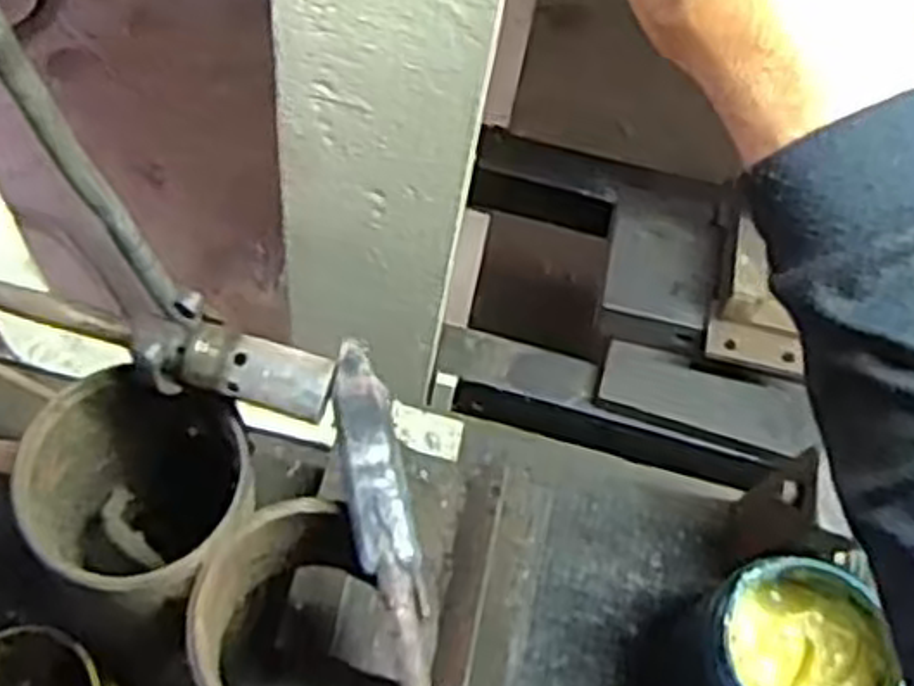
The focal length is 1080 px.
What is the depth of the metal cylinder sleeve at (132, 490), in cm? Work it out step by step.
Endpoints: (135, 367), (135, 614)
Physical span ≈ 10.8 cm
Apparent span = 614 − 367 = 247 px
Depth = focal length × physical span / apparent span = 1080 × 10.8 / 247 = 47.2 cm
